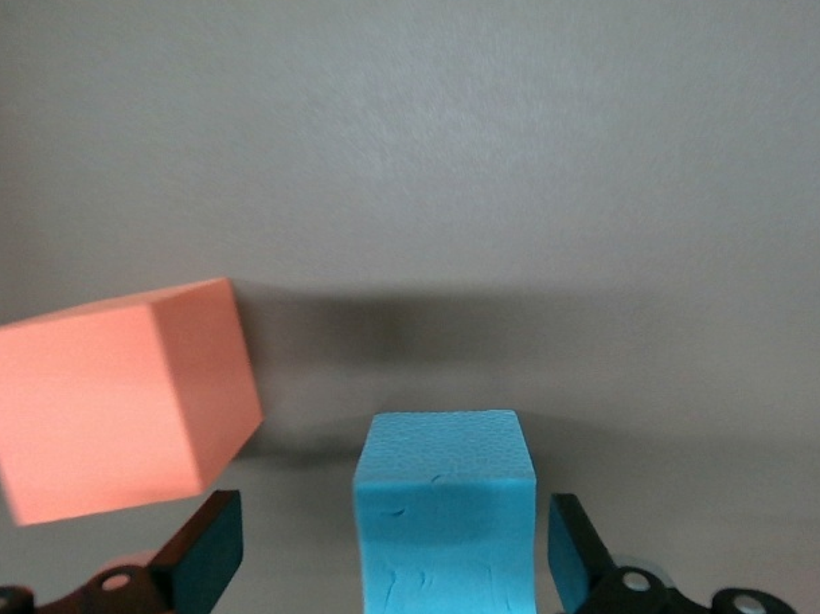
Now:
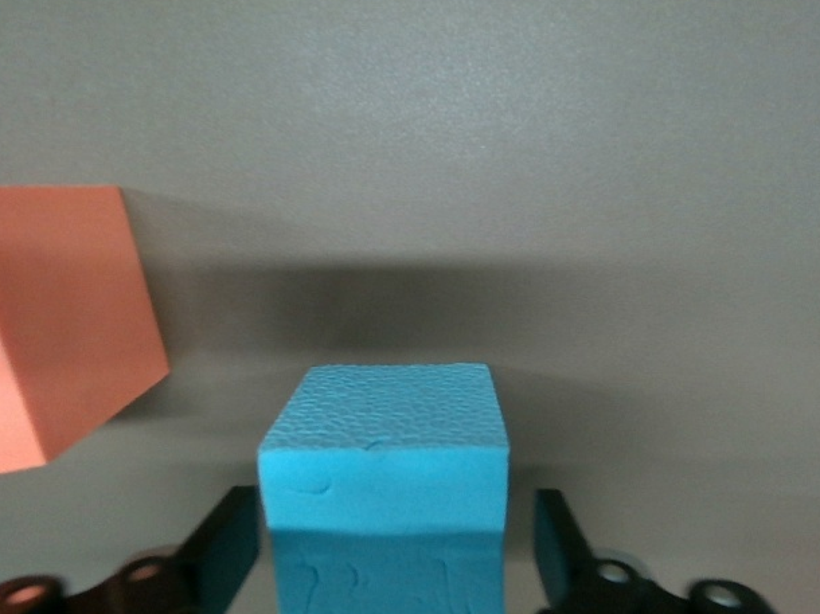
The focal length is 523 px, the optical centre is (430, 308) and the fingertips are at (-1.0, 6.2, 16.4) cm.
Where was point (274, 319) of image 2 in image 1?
[344, 376]
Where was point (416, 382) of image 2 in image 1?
[460, 426]
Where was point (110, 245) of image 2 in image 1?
[226, 326]
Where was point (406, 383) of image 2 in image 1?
[452, 428]
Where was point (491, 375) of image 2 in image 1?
[518, 419]
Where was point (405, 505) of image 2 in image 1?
[460, 524]
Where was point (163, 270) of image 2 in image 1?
[260, 342]
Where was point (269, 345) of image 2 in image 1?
[339, 397]
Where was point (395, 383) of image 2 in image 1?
[444, 428]
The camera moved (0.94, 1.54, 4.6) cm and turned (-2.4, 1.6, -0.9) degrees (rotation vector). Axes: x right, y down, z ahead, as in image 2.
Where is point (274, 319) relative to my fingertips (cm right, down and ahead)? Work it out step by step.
In image 1: (344, 376)
Lens distortion: small
Without the rotation = (344, 376) rotated by (2.4, -1.6, 0.9) degrees = (328, 353)
Disparity in x = 328 - 274 = 54 px
Pixels from centre = 328 - 430 = -102 px
Depth = (focal length * move right - pixels from centre * move ahead) / disparity = (523 * 0.94 - (-102) * 4.6) / 54 = (491.62 - (-469.2)) / 54 = 960.82 / 54 = 17.8 cm
Right of the camera = (x - centre x) * depth / focal length = (274 - 430) * 17.8 / 523 = -5.3 cm
Down from the camera = (y - centre y) * depth / focal length = (319 - 308) * 17.8 / 523 = 0.4 cm
From the fingertips = (right, down, depth) - fingertips = (-5.3, 0.4, 17.8) - (-1.0, 6.2, 16.4) = (-4.3, -5.8, 1.4) cm
Would the fingertips close on that exact spot? no
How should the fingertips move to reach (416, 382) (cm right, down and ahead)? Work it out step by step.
In image 1: (460, 426)
Lens distortion: small
Without the rotation = (460, 426) rotated by (2.4, -1.6, 0.9) degrees = (444, 403)
Disparity in x = 444 - 416 = 28 px
Pixels from centre = 444 - 430 = 14 px
Depth = (focal length * move right - pixels from centre * move ahead) / disparity = (523 * 0.94 - 14 * 4.6) / 28 = (491.62 - 64.4) / 28 = 427.22 / 28 = 15.3 cm
Right of the camera = (x - centre x) * depth / focal length = (416 - 430) * 15.3 / 523 = -0.4 cm
Down from the camera = (y - centre y) * depth / focal length = (382 - 308) * 15.3 / 523 = 2.2 cm
From the fingertips = (right, down, depth) - fingertips = (-0.4, 2.2, 15.3) - (-1.0, 6.2, 16.4) = (0.6, -4.0, -1.1) cm
Would the fingertips close on that exact spot? no
